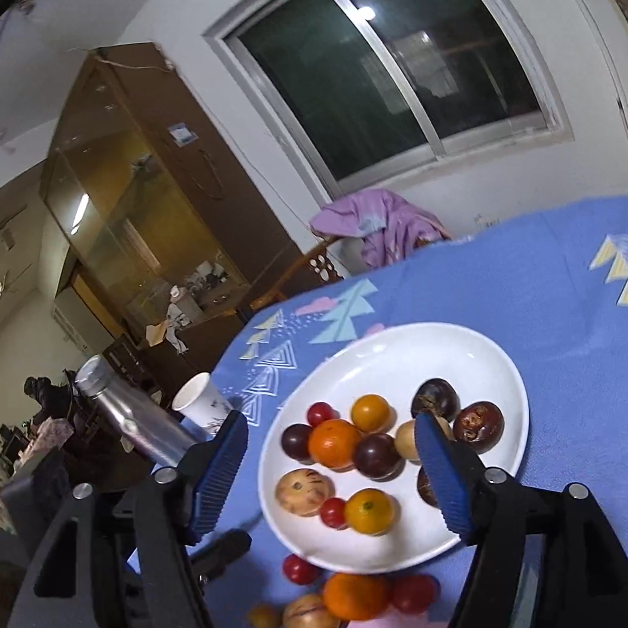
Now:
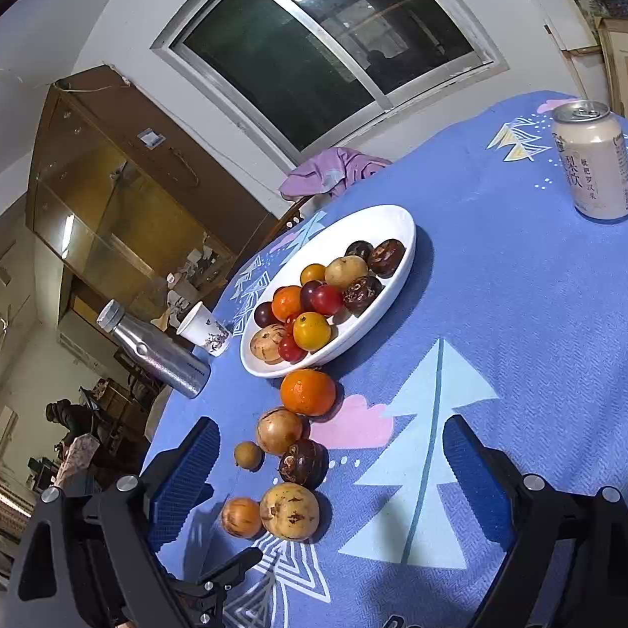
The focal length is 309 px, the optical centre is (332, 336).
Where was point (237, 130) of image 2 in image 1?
[276, 145]
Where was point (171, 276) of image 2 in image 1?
[175, 290]
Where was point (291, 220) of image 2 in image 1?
[316, 259]
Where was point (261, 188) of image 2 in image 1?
[288, 212]
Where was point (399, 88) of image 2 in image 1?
[455, 135]
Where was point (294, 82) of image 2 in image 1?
[347, 105]
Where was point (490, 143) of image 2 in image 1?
[592, 261]
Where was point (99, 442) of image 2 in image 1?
[74, 430]
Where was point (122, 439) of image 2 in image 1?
[97, 430]
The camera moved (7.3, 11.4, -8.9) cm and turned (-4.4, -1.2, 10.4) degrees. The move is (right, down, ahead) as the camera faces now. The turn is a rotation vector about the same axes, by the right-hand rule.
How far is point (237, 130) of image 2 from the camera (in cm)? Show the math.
Same point in image 1: (276, 145)
Lens distortion: too large to triangulate
Estimated depth ~ 119.1 cm
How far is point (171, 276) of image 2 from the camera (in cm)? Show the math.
Same point in image 1: (175, 290)
Lens distortion: too large to triangulate
Estimated depth ~ 131.0 cm
